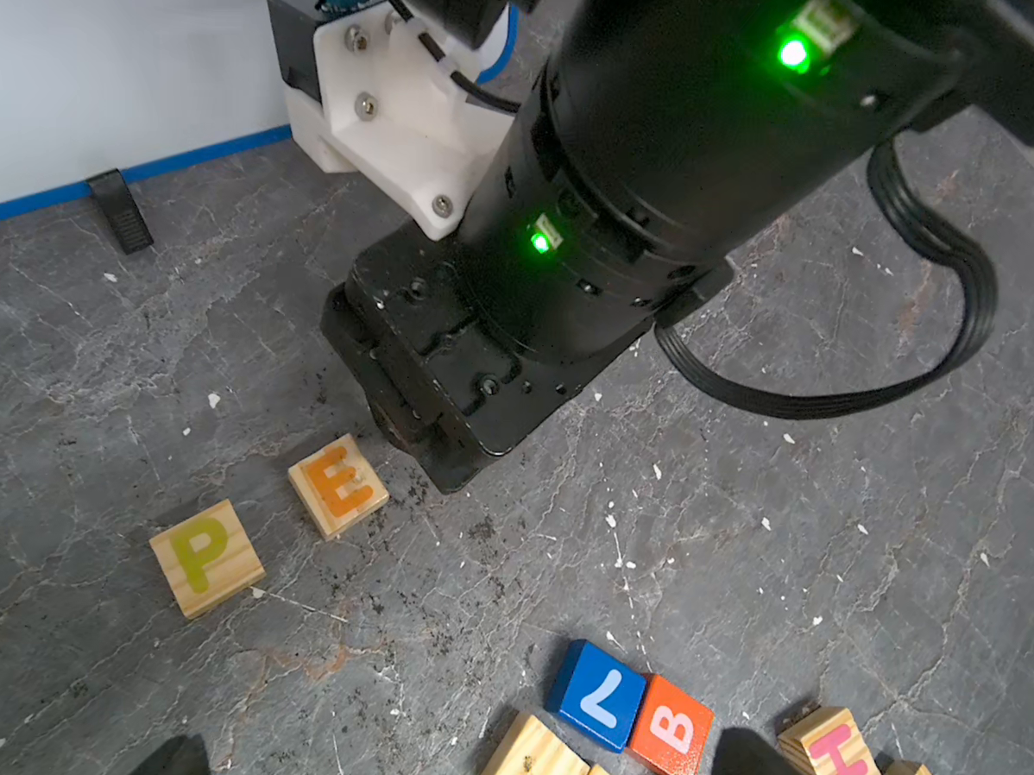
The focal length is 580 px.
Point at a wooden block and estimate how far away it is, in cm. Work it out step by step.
Pixel: (207, 557)
Edges: (188, 519), (227, 597)
Size in pixels = sqrt((227 - 188)**2 + (597 - 519)**2) = 87 px
Real size ~ 3.0 cm
Depth = focal length * real size / size in pixels = 580 * 3.0 / 87 = 20.0 cm
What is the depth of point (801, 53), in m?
0.08
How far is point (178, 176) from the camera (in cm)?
27.2
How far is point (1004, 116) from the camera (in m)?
0.09
